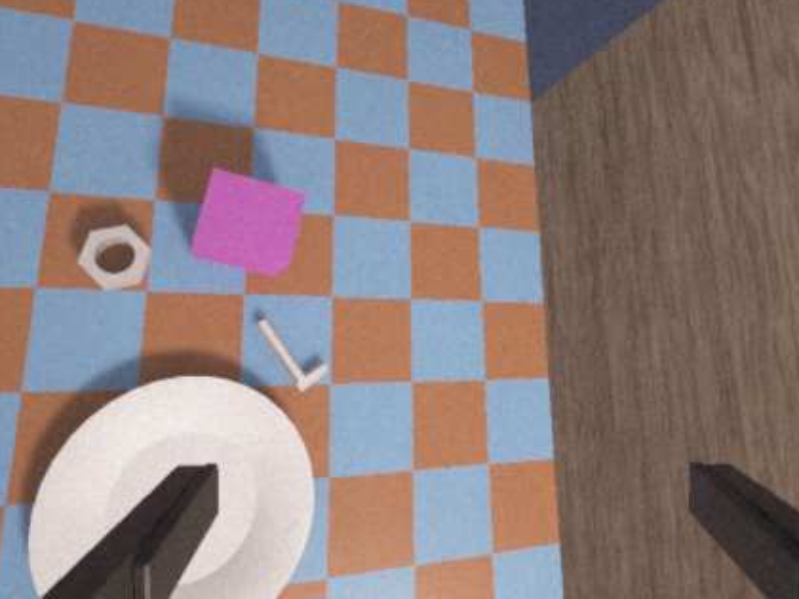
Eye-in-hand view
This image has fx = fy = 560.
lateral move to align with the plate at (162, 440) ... Left: 0.146 meters.
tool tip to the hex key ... 0.254 meters.
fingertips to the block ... 0.229 meters.
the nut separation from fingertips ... 0.281 meters.
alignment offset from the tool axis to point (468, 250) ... Right: 0.039 meters, up: 0.015 meters.
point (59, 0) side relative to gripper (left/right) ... Left.
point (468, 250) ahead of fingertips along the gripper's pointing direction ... 0.310 meters.
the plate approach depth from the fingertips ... 0.203 meters.
